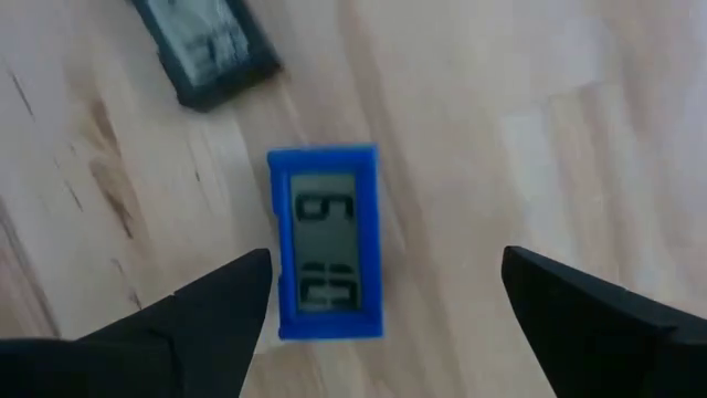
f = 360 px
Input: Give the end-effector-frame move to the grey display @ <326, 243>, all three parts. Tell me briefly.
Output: Estimate: 0.022 m to the left, 0.000 m up and 0.009 m forward.
